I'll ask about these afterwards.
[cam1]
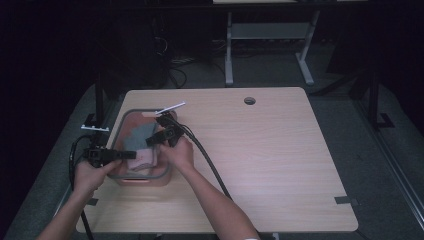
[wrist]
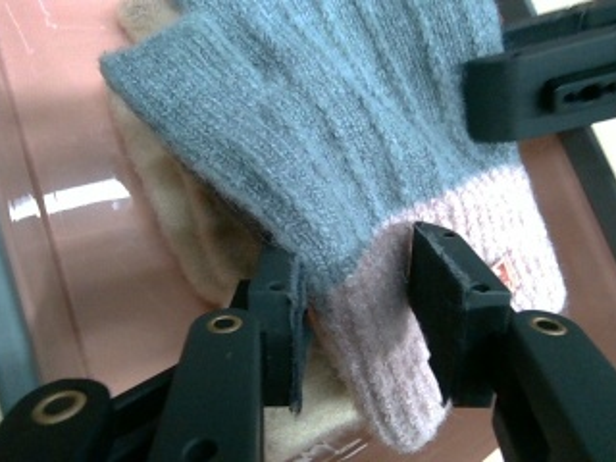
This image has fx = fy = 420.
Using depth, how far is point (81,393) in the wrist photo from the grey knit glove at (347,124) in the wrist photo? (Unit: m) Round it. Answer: 0.07m
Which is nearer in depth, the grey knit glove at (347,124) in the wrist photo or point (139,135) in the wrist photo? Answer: The grey knit glove at (347,124) in the wrist photo
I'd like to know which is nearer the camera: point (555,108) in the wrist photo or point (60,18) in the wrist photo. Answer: Point (555,108) in the wrist photo
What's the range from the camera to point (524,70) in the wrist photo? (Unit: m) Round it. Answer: 0.11m
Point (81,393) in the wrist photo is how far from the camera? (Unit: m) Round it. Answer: 0.06m
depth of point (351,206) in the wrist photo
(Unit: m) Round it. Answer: 0.09m
